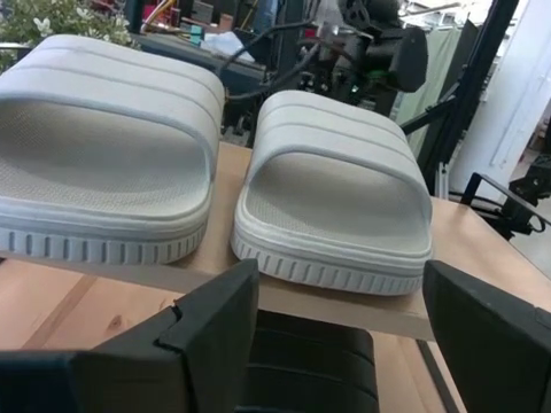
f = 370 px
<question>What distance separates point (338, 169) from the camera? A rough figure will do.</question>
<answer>7 in</answer>
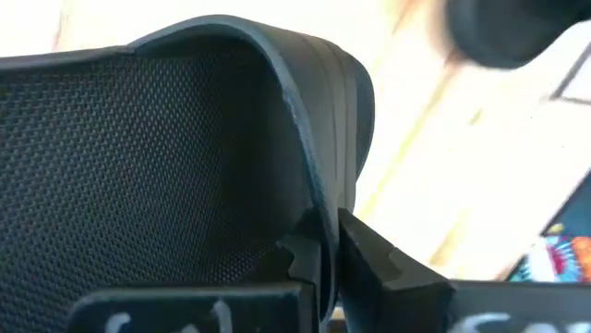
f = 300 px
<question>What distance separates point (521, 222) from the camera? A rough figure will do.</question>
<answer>14 in</answer>
